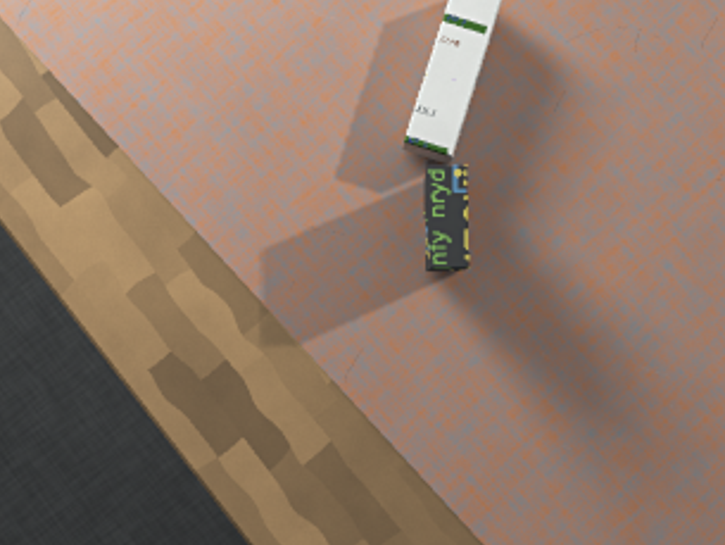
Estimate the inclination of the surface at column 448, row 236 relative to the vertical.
around 90 deg

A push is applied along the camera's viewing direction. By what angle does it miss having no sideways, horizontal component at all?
around 2 deg

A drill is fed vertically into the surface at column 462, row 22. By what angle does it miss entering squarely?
around 0 deg

